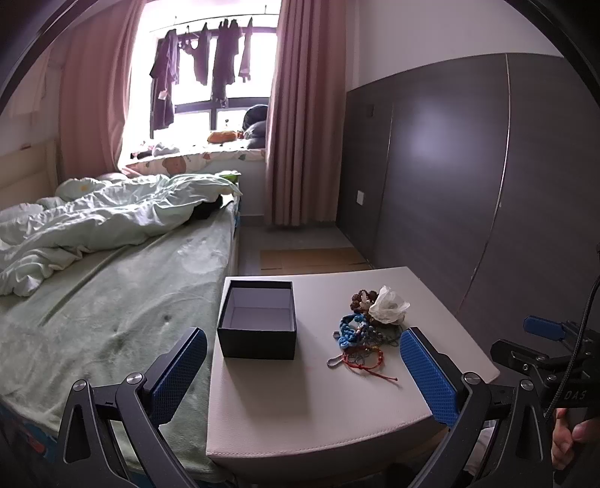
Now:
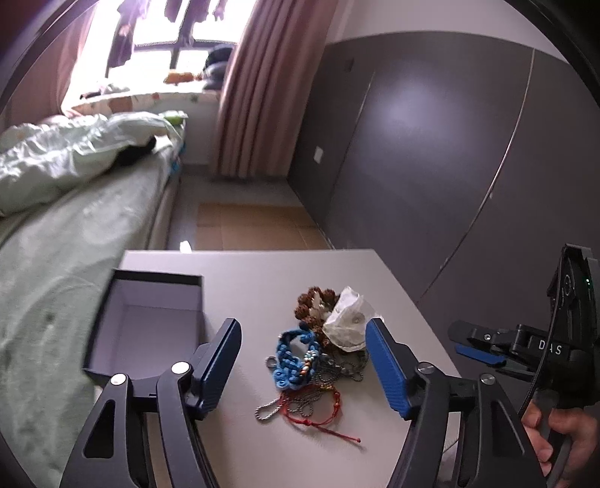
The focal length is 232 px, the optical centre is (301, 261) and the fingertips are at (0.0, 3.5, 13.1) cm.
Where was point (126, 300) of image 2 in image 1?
[235, 303]
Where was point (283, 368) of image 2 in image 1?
[344, 335]
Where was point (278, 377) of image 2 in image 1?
[341, 341]
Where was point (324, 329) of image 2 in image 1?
[370, 312]
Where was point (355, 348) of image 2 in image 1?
[390, 320]
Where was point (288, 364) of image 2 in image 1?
[347, 332]
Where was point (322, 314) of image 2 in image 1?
[368, 305]
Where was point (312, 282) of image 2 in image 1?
[361, 289]
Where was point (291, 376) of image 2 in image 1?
[349, 338]
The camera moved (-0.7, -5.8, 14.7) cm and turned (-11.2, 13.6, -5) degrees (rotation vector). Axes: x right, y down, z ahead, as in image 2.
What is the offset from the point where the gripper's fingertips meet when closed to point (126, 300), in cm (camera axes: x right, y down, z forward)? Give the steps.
Match in image 1: (235, 303)
Lens distortion: too large to triangulate
Depth by eye ~ 20.2 cm
Right of the camera ~ -19.7 cm
Down from the camera ~ 4.4 cm
From the fingertips = (right, down, depth) - fingertips = (-19.7, 4.4, 20.2) - (0.0, 3.5, 13.1) = (-19.7, 0.9, 7.1) cm
Would closing now pinch that exact spot? no
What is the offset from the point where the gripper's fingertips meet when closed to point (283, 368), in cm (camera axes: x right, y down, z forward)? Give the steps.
Match in image 1: (344, 335)
Lens distortion: small
Without the rotation = (344, 335) rotated by (11.2, -13.6, 5) degrees = (283, 288)
Shift in y = 288 - 368 = -80 px
Pixels from centre = 288 - 261 = 27 px
Depth = (focal length * move down - pixels from centre * move ahead) / shift = (232 * (-5.8) - 27 * 14.7) / (-80) = (-1345.6 - 396.9) / (-80) = -1742.5 / (-80) = 21.8 cm
Right of the camera ~ -1.9 cm
Down from the camera ~ 10.9 cm
From the fingertips = (right, down, depth) - fingertips = (-1.9, 10.9, 21.8) - (0.0, 3.5, 13.1) = (-1.9, 7.4, 8.7) cm
Would closing now pinch that exact spot? no
